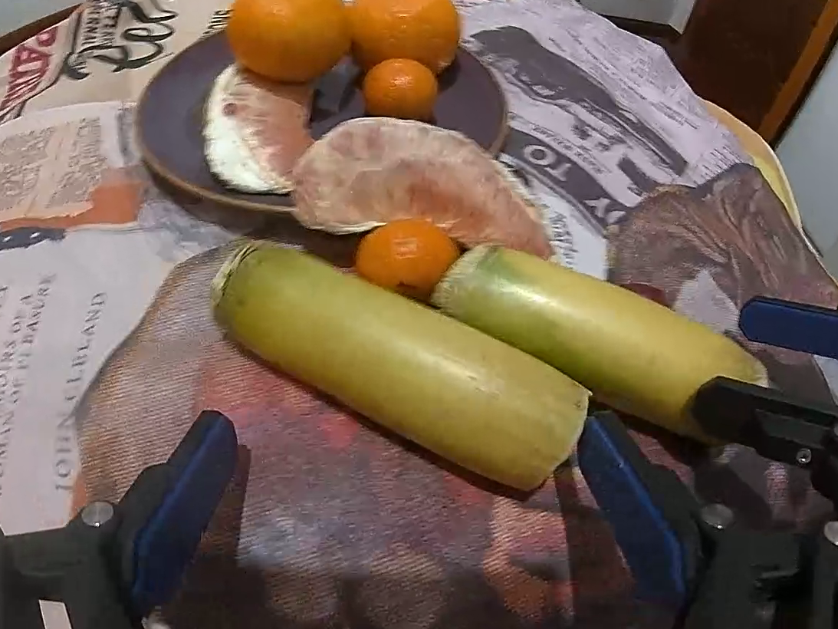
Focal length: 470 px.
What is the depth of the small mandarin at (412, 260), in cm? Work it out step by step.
Real span ≈ 2.7 cm
Endpoints: (372, 230), (439, 280)
Span in the image = √((439 - 372)² + (280 - 230)²) = 84 px
Depth = focal length × real span / span in the image = 470 × 2.7 / 84 = 15.1 cm
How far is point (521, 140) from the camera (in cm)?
22.9
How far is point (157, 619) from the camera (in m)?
0.09
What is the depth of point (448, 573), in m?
0.11
